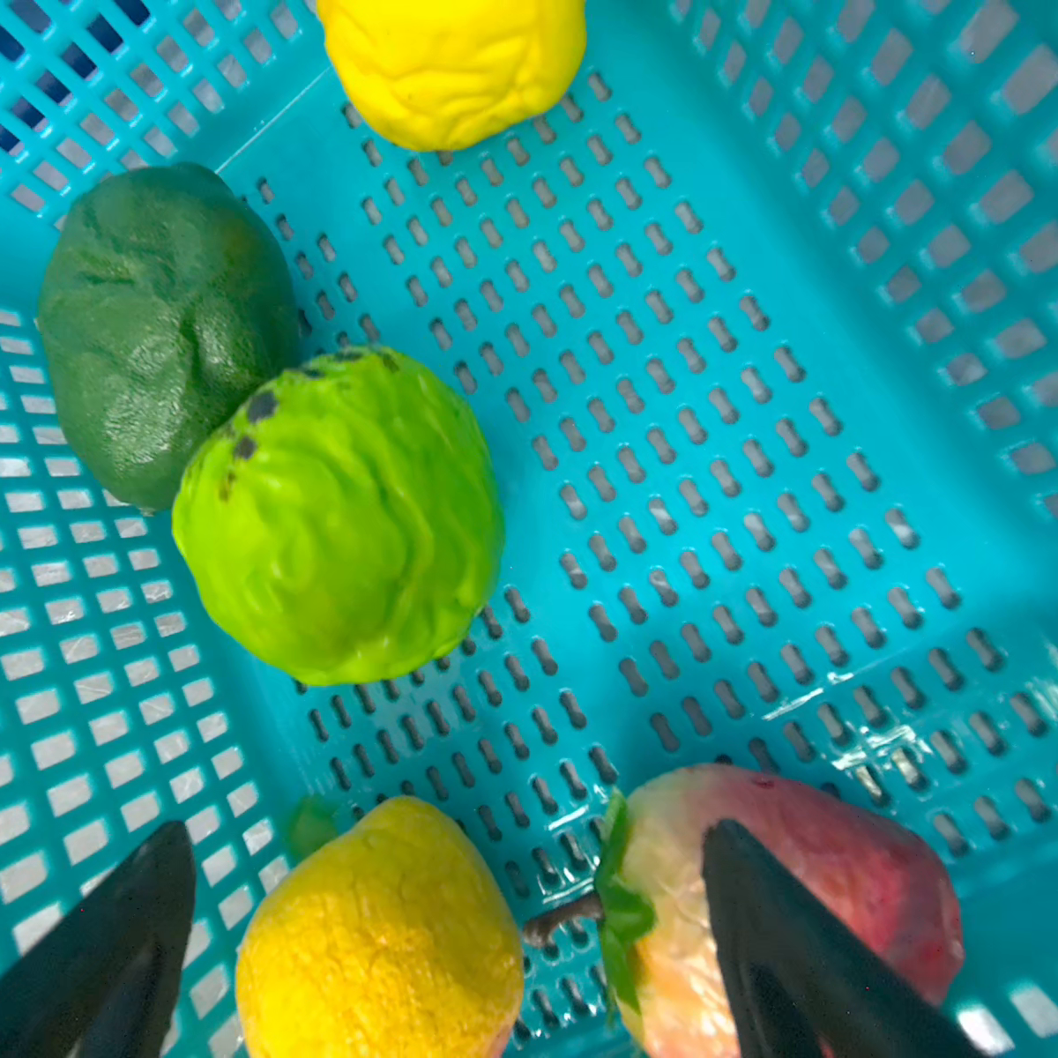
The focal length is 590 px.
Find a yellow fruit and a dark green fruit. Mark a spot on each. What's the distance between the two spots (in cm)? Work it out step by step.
Yellow fruit: at (451, 63), depth ≈ 13.5 cm
Dark green fruit: at (160, 328), depth ≈ 14.1 cm
Difference in the image plane ≈ 8.8 cm
Depth difference = 14.1 - 13.5 = 0.6 cm
Total distance = √(difference in the image plane² + depth difference²) = √(8.8² + 0.6²) = 8.8 cm
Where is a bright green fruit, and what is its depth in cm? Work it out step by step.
Position in the image: (339, 518)
Edges: (278, 376), (412, 671)
Size in pixels = √((412 - 278)² + (671 - 376)²) = 324 px
True size ≈ 6.8 cm
Distance = focal length · true size / size in pixels = 590 · 6.8 / 324 = 12.4 cm
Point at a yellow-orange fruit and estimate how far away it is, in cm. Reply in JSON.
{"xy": [381, 935], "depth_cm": 11.8}
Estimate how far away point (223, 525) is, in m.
0.119
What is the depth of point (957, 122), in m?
0.102
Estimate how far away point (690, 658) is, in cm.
15.4
